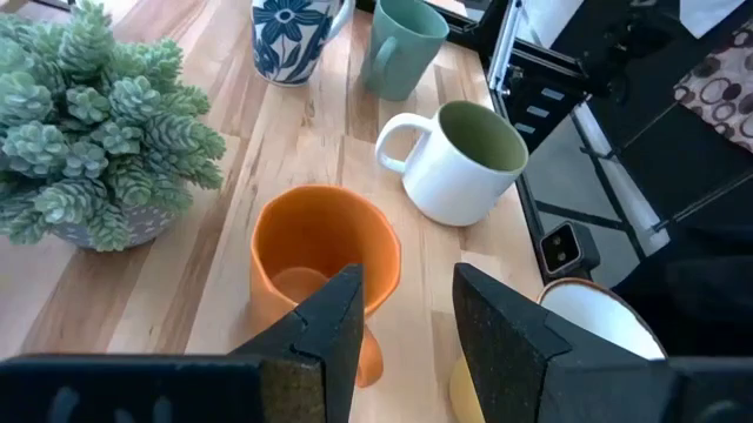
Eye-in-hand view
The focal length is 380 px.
1. Does the flower-pattern mug at [297, 24] or the orange mug at [322, 230] sit farther from the camera?
A: the flower-pattern mug
B: the orange mug
A
2. Give your best guess for how wide the white mug at [461, 168] is.
A: 10 in
B: 14 in
C: 7 in
D: 4 in
D
3. Which is closer to the camera if you compare the green mug at [417, 35] and the white mug at [461, 168]?
A: the white mug
B: the green mug
A
